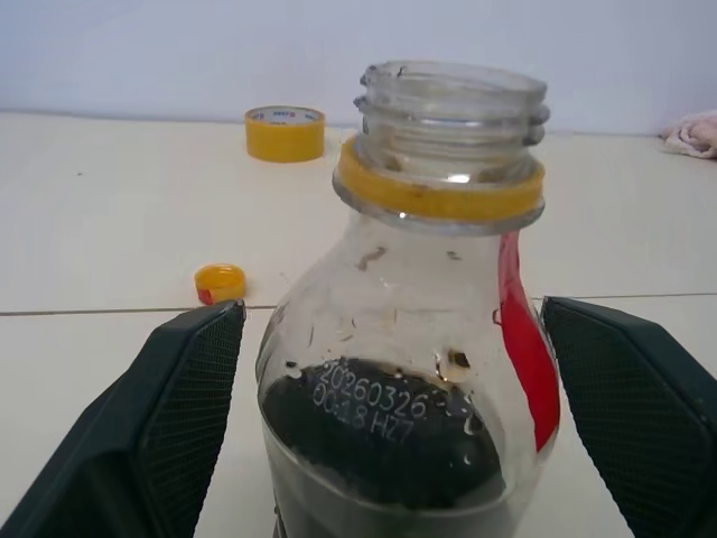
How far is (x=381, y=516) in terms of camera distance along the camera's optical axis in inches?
3.01

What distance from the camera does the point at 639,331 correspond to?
7.4 centimetres

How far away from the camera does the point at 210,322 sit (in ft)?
0.272

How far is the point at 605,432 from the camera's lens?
77 millimetres

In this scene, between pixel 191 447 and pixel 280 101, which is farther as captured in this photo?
pixel 280 101

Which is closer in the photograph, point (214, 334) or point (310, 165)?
point (214, 334)

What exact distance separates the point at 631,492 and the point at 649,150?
0.705 metres

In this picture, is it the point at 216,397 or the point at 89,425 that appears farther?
the point at 216,397

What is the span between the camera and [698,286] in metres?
0.311

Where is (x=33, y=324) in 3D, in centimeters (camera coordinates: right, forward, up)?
(-17.8, 23.8, -2.9)

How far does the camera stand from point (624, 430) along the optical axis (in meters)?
0.072

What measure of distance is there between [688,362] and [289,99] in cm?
57.5

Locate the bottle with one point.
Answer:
(416, 336)

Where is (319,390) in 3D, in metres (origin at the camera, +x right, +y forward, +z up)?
(-0.007, 0.080, -0.021)

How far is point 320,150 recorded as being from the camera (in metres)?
0.493

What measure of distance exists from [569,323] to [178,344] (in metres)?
0.074

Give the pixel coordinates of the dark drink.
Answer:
(382,448)

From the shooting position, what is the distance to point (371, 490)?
7.5 centimetres
